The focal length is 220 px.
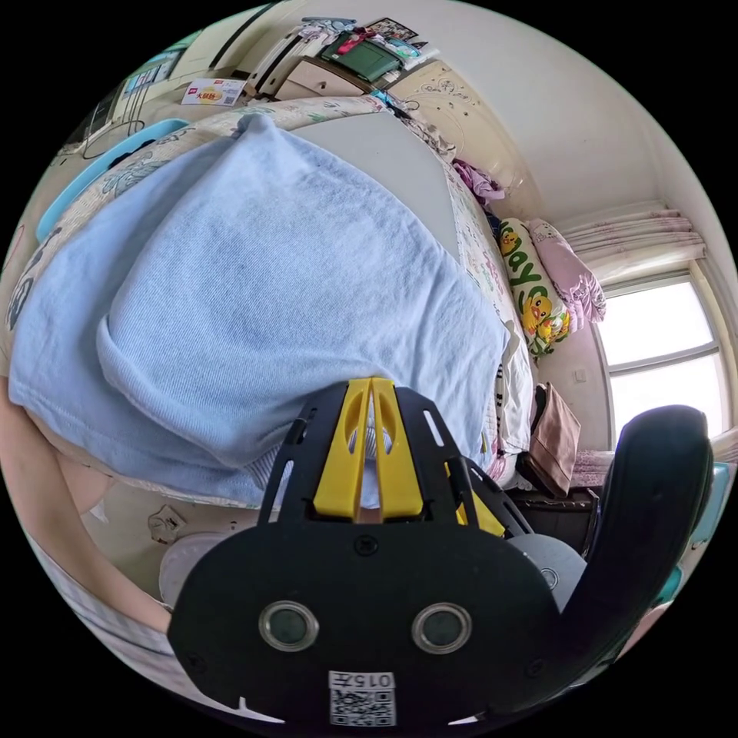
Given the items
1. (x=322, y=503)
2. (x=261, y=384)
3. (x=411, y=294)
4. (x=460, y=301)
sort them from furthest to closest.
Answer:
(x=460, y=301) > (x=411, y=294) > (x=261, y=384) > (x=322, y=503)

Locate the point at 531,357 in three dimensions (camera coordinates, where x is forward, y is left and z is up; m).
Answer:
(1.295, -1.146, 0.143)

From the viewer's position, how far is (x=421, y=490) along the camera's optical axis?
6.6 cm

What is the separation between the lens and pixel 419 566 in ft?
0.133

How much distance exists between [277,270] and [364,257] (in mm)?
91

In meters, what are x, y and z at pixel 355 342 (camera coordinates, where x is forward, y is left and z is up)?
(0.178, 0.014, 0.029)

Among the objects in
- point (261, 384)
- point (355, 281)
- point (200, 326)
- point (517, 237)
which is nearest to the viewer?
point (200, 326)

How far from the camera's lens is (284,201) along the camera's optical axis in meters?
0.128

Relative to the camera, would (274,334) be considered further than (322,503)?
Yes

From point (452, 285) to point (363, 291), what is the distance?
15.6 centimetres

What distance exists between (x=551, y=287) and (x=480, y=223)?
0.571 metres

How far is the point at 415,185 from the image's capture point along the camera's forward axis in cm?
43.0

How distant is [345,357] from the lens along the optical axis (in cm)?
17.1

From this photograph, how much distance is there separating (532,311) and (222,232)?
144.5cm

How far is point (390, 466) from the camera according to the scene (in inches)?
2.92

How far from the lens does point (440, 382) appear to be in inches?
10.28

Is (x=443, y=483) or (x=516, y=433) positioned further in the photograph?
(x=516, y=433)

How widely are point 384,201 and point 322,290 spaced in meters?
0.163

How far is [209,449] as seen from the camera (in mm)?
92

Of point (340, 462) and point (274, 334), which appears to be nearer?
point (340, 462)

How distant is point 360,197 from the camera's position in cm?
18.7

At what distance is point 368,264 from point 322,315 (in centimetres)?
7.7

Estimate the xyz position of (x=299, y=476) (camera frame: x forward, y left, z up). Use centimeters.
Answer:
(6.9, 2.6, -3.5)
